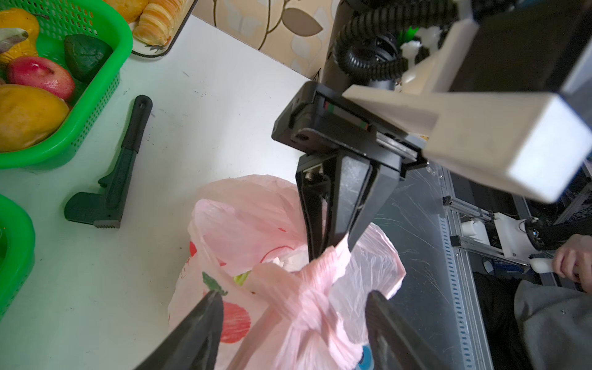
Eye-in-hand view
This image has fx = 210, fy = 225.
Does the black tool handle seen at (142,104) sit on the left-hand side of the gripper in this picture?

Yes.

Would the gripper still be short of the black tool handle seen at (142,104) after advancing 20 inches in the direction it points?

No.

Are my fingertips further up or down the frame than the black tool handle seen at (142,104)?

Down.

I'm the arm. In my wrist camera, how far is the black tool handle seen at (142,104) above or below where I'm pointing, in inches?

1.7 up

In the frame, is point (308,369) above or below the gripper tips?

Below.

